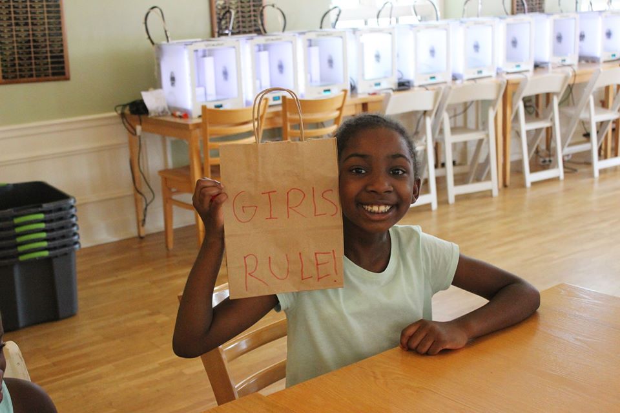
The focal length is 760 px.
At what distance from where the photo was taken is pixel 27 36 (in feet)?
12.9

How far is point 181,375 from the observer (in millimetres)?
2551

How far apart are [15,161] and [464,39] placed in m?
2.94

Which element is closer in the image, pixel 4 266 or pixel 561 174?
pixel 4 266

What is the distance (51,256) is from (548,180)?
139 inches

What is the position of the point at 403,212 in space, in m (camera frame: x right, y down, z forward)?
(0.15, 0.01, 1.20)

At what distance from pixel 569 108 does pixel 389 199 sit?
4804 mm

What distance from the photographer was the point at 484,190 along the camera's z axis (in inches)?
200

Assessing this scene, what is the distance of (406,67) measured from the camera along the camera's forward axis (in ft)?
16.2

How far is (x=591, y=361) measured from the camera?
105 centimetres

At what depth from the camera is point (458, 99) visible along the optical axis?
474cm

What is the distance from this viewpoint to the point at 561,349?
3.60ft

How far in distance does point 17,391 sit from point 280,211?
53 cm

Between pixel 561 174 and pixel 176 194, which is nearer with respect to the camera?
pixel 176 194

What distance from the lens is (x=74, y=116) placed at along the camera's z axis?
411cm

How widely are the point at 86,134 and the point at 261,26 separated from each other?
4.12 ft

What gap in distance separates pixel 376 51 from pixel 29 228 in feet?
8.37

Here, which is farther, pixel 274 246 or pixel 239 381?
pixel 239 381

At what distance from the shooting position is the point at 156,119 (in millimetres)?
4012

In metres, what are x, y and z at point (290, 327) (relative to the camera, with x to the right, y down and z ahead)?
(-0.03, 0.20, 1.28)

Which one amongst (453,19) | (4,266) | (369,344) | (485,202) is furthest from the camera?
(453,19)

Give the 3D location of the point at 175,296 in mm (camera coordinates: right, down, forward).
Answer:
(-587, 396, 3336)

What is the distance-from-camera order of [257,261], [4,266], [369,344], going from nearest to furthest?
[257,261] → [369,344] → [4,266]
